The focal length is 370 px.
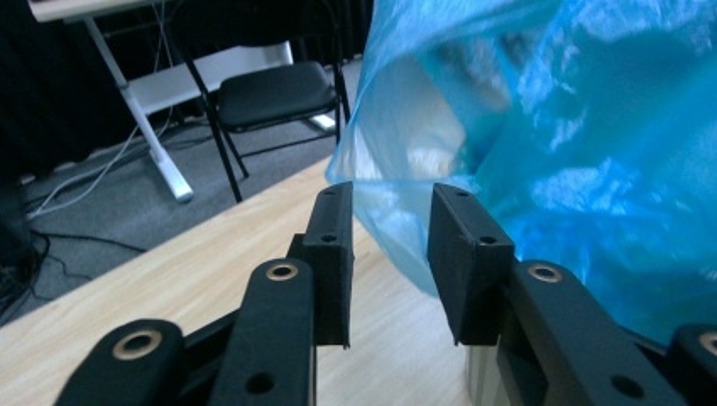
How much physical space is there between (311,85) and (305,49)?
3.567 feet

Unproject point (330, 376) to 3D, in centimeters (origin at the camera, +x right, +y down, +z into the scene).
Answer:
(-2.4, 14.7, 31.1)

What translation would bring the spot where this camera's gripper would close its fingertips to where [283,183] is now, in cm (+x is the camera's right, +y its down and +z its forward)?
(-11.7, -3.6, 41.3)

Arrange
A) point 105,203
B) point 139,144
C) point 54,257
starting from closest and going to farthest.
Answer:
1. point 54,257
2. point 105,203
3. point 139,144

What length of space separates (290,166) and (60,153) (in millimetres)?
1127

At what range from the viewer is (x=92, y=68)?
1.632 meters

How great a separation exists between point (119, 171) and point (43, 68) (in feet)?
1.661

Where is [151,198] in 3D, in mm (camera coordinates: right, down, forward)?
(-885, -20, 1559)

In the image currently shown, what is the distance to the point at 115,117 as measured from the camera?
179.7cm

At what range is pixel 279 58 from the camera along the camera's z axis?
1880 millimetres

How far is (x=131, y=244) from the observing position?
1.354 m

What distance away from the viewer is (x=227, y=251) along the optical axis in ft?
1.424

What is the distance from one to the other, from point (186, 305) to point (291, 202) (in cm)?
17.8

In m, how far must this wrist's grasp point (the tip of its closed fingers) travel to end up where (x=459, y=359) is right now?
0.246

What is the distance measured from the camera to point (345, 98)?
3.830 feet

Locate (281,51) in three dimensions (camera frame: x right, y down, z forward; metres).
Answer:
(-0.387, -0.762, 1.838)

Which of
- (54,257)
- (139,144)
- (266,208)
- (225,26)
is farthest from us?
(139,144)

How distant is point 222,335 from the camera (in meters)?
0.066

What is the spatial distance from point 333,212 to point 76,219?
5.981 ft

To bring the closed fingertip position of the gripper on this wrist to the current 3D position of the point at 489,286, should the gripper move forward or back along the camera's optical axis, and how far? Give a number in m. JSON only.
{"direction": "back", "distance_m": 0.036}

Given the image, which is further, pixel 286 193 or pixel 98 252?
pixel 98 252

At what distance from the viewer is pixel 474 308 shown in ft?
0.261

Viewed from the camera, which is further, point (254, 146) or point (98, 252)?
point (254, 146)

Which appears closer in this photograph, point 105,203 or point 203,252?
point 203,252

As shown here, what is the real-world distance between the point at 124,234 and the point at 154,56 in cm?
88.1

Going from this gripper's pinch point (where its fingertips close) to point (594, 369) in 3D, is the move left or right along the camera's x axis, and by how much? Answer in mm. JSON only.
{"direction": "right", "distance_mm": 22}

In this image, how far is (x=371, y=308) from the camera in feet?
1.173
